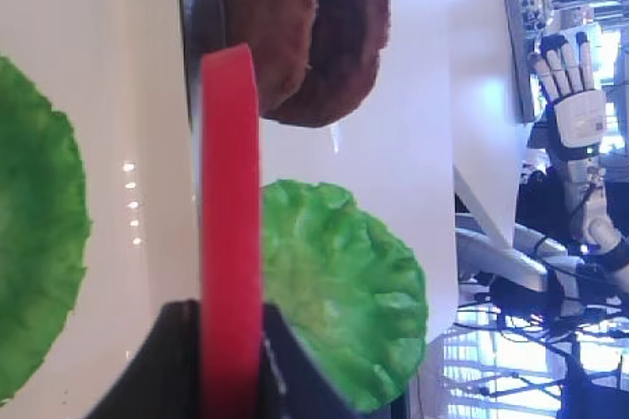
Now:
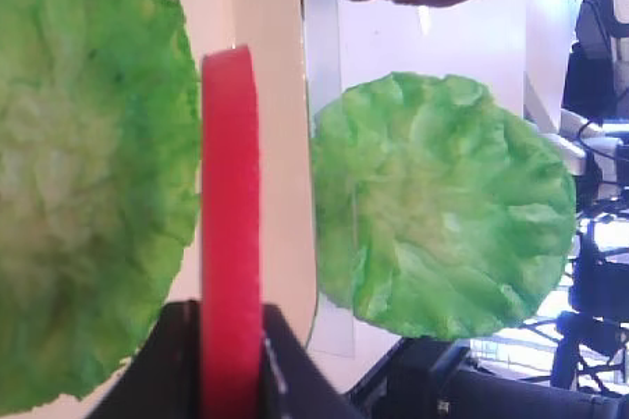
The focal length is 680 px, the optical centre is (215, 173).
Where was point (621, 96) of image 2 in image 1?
[571, 215]
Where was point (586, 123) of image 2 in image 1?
[542, 238]
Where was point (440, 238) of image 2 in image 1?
[322, 322]
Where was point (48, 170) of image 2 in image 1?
out of view
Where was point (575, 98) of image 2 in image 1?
[533, 217]
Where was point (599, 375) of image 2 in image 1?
out of view
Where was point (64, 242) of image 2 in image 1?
out of view
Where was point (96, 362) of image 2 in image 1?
out of view
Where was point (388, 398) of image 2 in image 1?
out of view
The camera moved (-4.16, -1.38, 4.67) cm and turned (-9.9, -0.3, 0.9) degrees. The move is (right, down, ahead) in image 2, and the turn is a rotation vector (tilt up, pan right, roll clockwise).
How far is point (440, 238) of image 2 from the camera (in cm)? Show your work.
In image 1: (322, 322)
Lens distortion: small
Corrected for the turn = (322, 322) rotated by (9.9, 0.3, -0.9) degrees = (325, 201)
Shift in x = 325 - 440 = -115 px
Pixels from centre = 325 - 215 = 110 px
Depth = (focal length × move right - pixels from centre × move ahead) / shift = (680 × (-4.16) - 110 × 4.67) / (-115) = (-2828.8 - 513.7) / (-115) = -3342.5 / (-115) = 29.1 cm
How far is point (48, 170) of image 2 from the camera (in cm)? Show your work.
In image 1: out of view, so can't triangulate
Depth by eye ≈ 15.9 cm
